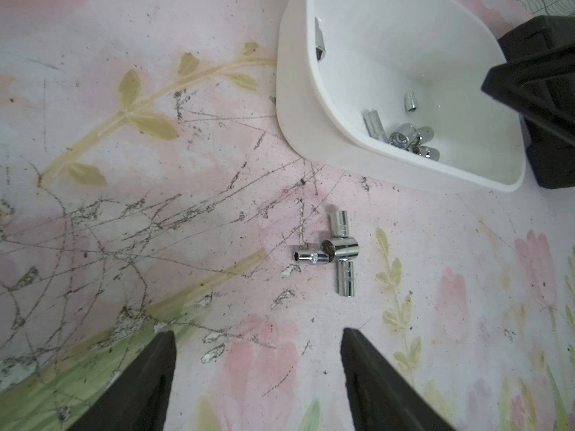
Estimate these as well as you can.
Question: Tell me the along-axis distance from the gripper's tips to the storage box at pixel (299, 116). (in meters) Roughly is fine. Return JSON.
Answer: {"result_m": 0.11}

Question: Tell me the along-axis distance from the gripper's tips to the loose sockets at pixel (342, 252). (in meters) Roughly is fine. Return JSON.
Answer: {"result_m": 0.09}

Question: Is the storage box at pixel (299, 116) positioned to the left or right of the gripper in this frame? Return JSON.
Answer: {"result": "right"}

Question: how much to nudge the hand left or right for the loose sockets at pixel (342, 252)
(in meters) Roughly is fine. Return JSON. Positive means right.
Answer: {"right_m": 0.06}

